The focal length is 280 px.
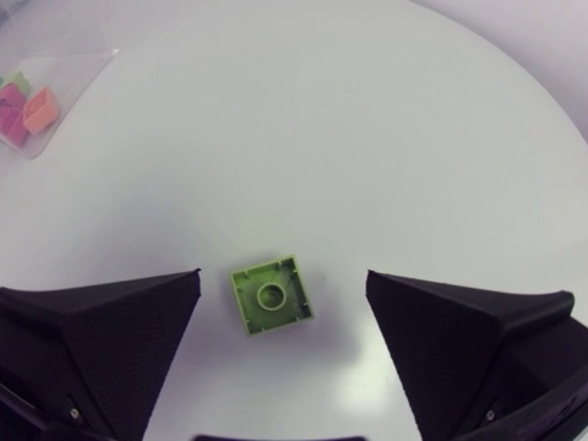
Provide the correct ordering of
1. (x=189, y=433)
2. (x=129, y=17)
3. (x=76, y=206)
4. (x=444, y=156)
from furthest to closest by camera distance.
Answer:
(x=129, y=17) > (x=444, y=156) > (x=76, y=206) > (x=189, y=433)

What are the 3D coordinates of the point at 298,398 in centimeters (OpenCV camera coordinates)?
(0.3, 9.5, 12.7)

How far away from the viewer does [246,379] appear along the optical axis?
128 mm

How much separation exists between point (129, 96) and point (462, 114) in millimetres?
286

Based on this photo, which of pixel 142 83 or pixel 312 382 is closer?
pixel 312 382

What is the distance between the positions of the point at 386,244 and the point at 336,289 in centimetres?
4.1

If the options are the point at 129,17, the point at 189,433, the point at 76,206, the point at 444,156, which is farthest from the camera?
the point at 129,17

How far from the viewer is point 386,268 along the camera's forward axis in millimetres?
153

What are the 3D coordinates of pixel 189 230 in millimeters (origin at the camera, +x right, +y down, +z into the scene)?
(-60, 6, 152)

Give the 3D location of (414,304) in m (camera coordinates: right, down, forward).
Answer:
(0.035, 0.025, 0.073)

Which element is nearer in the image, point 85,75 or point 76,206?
point 76,206

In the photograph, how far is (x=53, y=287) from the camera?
0.427ft

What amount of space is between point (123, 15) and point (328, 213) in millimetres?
358

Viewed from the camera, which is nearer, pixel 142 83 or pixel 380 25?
pixel 142 83

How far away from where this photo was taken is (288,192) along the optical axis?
0.538 feet

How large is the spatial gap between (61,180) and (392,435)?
283 millimetres

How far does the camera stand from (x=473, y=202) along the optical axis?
0.565 feet

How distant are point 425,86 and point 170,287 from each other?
24.5 centimetres

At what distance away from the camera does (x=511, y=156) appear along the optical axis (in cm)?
19.2

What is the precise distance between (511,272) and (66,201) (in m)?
0.327

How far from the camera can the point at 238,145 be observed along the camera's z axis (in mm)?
173

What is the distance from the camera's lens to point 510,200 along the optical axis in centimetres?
17.6

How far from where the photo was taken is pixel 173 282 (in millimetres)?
83
